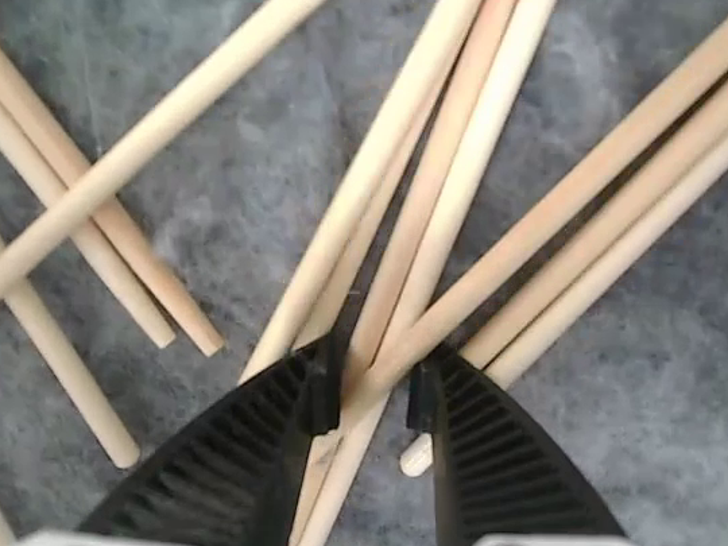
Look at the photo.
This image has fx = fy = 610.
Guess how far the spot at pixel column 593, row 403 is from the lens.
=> 12.0 cm
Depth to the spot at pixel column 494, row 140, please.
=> 10.4 cm
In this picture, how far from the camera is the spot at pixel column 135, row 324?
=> 12.5 cm
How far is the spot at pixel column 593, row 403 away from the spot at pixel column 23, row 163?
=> 11.8 cm
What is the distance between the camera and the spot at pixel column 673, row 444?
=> 12.1 cm
